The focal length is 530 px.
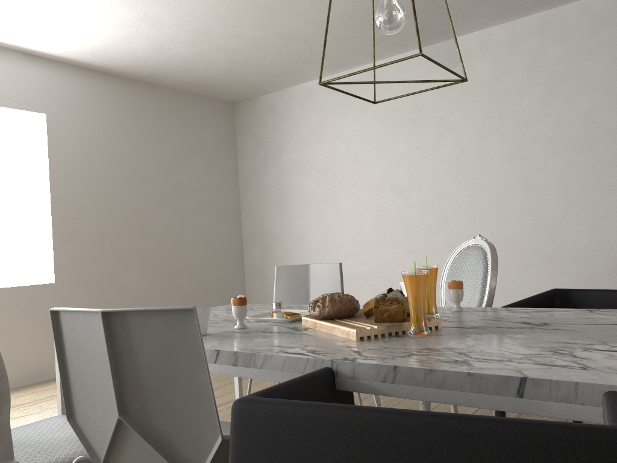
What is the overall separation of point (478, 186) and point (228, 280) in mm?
2601

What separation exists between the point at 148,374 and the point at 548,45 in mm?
3763

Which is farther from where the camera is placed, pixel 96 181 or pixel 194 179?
pixel 194 179

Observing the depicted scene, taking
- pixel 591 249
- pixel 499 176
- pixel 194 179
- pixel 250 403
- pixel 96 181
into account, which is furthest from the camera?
pixel 194 179

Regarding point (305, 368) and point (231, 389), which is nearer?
point (305, 368)

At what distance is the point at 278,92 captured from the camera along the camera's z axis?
5.24 m

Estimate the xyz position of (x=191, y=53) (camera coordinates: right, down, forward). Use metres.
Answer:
(-0.90, -1.37, 4.13)

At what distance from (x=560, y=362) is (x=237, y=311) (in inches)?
38.4

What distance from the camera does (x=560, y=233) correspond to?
12.2ft

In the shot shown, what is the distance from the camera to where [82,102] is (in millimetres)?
4232

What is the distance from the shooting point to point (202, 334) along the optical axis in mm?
1601

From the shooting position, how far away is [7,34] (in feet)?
11.7

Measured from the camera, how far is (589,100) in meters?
3.60

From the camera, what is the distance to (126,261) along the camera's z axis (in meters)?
4.45

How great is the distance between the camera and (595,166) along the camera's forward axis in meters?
3.59

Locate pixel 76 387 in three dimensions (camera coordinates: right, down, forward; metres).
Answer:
(-0.47, 0.31, 1.07)

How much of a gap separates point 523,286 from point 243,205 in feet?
9.42

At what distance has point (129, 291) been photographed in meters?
4.45

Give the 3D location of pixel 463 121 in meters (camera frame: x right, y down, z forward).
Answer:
(1.20, -0.85, 4.13)

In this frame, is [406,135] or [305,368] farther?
[406,135]

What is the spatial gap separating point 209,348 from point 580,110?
3.29 meters

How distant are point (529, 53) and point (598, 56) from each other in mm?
446

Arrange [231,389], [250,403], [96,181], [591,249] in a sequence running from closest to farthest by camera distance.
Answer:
[250,403] → [231,389] → [591,249] → [96,181]
